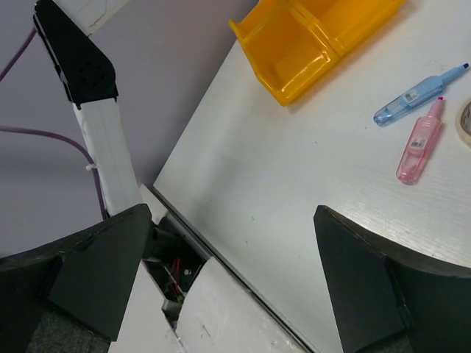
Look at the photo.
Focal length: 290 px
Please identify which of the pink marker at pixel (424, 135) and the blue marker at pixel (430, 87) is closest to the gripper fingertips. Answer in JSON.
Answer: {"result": "pink marker"}
